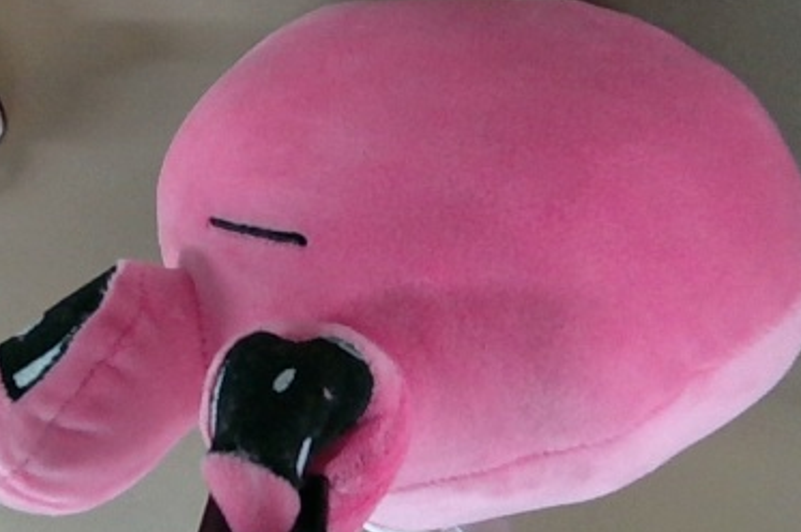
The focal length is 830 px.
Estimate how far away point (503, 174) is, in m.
0.18
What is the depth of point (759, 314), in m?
0.18
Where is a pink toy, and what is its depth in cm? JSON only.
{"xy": [494, 245], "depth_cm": 17.5}
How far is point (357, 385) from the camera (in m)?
0.14
